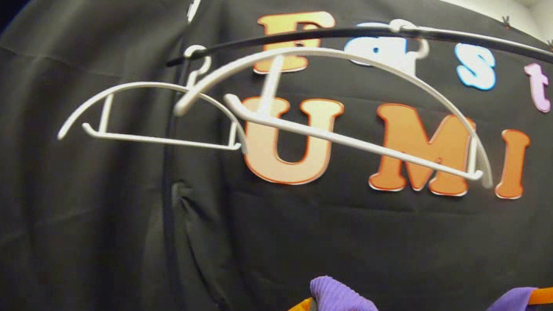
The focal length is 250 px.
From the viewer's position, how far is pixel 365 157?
71.3 centimetres

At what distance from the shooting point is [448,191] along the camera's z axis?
25.23 inches

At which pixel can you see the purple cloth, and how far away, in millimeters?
(338, 297), 110 millimeters

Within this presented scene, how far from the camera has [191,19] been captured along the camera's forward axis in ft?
2.770

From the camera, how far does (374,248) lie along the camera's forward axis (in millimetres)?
693

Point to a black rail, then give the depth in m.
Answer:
[451, 37], 0.202 m

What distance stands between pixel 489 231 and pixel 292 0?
1.202m

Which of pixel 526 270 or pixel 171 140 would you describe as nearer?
pixel 171 140

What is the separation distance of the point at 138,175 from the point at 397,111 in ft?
2.554

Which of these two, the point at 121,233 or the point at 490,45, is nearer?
the point at 490,45

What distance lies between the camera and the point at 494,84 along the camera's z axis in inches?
24.65

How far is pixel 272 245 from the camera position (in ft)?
2.569

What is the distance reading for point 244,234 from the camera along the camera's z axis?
81.4 cm

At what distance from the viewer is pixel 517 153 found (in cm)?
56.2

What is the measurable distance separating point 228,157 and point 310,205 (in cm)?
32.8

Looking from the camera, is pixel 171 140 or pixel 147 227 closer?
pixel 171 140

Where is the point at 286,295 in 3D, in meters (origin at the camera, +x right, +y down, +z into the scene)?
(0.014, 0.574, 0.775)

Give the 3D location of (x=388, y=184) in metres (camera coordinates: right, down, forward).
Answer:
(0.331, 0.094, 0.680)

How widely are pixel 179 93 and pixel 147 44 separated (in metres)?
0.468
